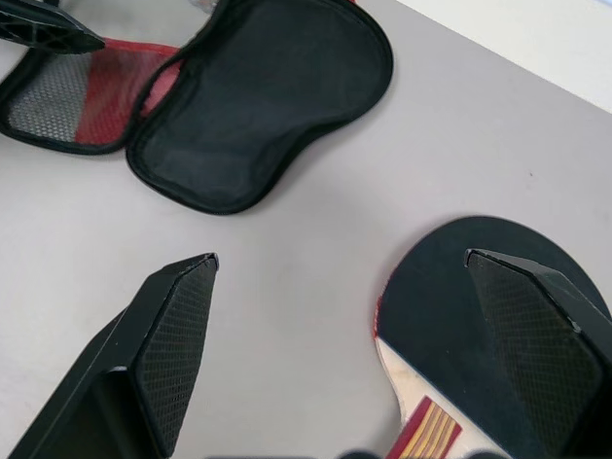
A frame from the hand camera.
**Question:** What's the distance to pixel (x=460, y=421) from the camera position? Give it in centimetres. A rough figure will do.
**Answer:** Estimated at 23 centimetres.

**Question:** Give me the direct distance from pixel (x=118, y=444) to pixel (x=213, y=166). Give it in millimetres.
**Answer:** They're about 245 millimetres apart.

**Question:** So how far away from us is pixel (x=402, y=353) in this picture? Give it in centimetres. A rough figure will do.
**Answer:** 25 centimetres, roughly.

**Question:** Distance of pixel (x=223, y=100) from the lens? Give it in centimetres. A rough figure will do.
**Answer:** Depth: 32 centimetres.

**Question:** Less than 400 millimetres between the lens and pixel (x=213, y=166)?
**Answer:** Yes

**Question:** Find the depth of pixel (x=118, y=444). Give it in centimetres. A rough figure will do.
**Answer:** 6 centimetres, roughly.

